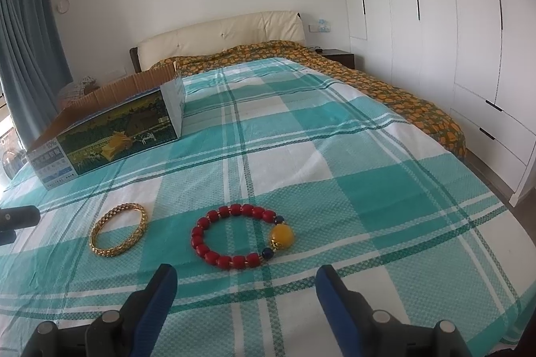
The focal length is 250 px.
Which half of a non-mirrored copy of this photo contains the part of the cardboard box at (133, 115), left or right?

Left

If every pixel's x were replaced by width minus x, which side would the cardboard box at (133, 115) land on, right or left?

Right

